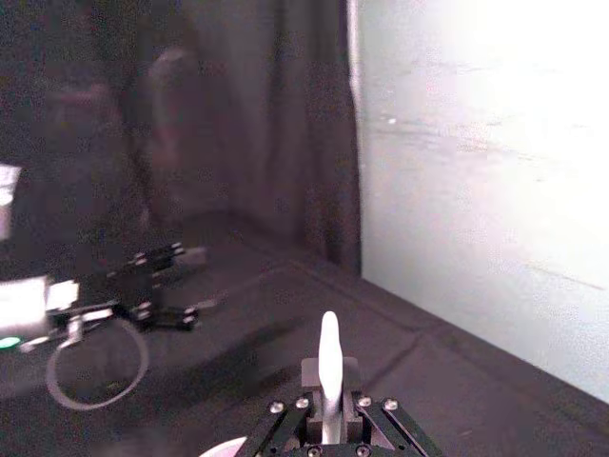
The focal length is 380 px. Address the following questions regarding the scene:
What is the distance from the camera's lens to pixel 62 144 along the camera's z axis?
0.70 metres

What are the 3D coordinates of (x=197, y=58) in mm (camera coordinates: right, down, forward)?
(-219, -350, 765)

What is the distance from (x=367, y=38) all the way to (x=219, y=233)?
0.52 m

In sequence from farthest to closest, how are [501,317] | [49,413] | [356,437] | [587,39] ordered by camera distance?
[501,317] > [587,39] > [49,413] > [356,437]

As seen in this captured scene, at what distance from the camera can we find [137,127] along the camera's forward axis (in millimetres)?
760

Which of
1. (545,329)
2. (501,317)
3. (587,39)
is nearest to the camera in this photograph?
(587,39)

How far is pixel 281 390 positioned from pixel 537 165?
0.54 metres

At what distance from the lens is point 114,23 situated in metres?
0.68

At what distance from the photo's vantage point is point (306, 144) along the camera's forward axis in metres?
0.89

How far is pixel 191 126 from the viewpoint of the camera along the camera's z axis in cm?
81.2

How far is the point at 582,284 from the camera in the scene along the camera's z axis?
62.1 cm

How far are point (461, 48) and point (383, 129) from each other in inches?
9.25

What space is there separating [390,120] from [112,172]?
0.60 metres

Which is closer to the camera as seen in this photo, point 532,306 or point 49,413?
point 49,413

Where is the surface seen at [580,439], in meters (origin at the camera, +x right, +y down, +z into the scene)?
(0.242, 0.184, 0.325)

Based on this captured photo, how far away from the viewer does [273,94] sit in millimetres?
828

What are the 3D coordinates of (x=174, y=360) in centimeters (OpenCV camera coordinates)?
(-15.7, 15.9, 45.2)

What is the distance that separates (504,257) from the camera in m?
0.71

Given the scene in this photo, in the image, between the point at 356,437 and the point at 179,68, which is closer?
the point at 356,437

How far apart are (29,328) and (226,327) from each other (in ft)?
0.73

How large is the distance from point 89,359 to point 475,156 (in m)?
0.70

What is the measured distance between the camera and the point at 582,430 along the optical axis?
0.33 meters

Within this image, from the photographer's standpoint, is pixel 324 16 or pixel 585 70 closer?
pixel 585 70
